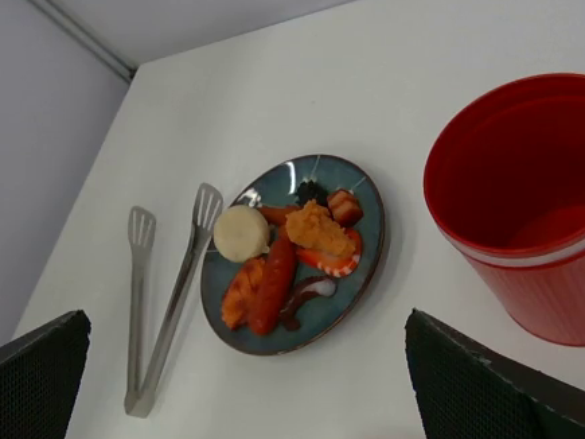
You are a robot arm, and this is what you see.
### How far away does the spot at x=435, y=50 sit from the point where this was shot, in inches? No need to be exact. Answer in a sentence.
The distance between the lens and the spot at x=435, y=50 is 22 inches.

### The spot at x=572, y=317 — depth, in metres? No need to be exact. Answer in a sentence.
The distance from the camera to the spot at x=572, y=317 is 0.31 metres.

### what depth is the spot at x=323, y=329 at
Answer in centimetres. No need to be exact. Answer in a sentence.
The z-distance from the camera to the spot at x=323, y=329 is 44 centimetres.

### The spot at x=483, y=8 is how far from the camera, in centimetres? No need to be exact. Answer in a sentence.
Along the camera's viewing axis, the spot at x=483, y=8 is 55 centimetres out.

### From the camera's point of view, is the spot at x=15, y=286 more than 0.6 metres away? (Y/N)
Y

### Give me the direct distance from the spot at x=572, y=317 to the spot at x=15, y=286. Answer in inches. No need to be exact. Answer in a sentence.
Measured in 3D, the distance from the spot at x=572, y=317 to the spot at x=15, y=286 is 33 inches.

